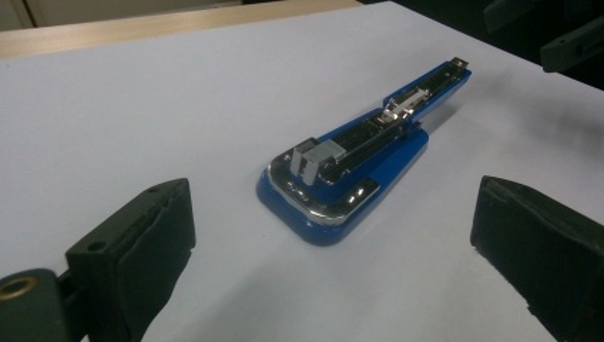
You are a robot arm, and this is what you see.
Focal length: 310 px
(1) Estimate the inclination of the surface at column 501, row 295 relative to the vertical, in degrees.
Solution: 90
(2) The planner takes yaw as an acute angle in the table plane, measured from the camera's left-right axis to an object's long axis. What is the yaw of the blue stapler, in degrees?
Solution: 44
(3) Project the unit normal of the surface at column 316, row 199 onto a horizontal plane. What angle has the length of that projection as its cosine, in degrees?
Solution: 79
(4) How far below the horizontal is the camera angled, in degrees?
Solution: 45
